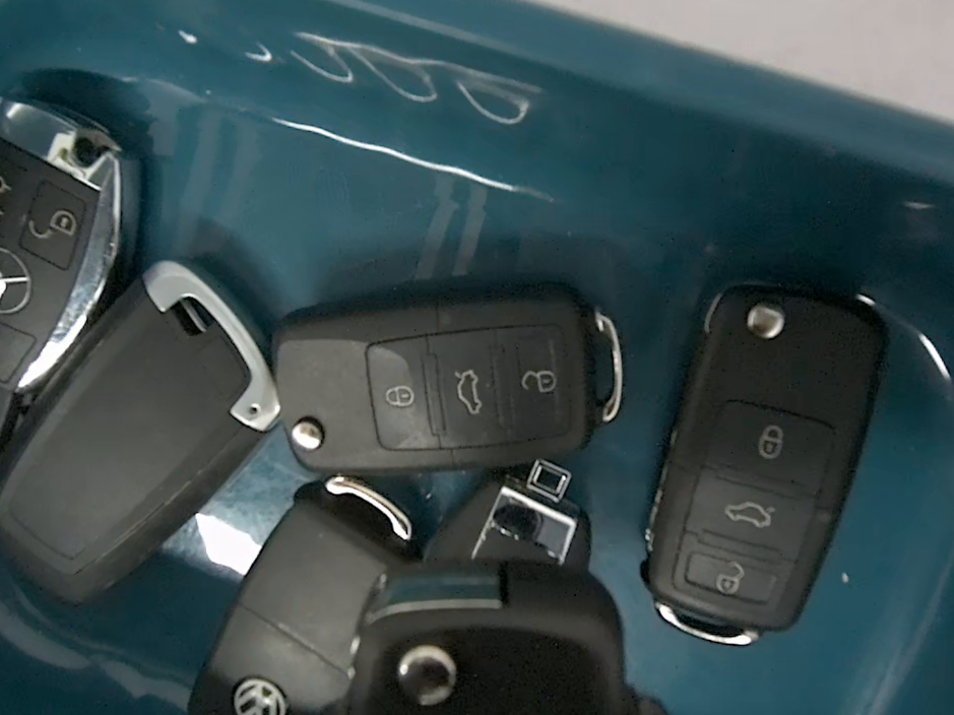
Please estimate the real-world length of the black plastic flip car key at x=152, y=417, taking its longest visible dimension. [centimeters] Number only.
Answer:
7.2
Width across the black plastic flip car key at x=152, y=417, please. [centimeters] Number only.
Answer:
3.8
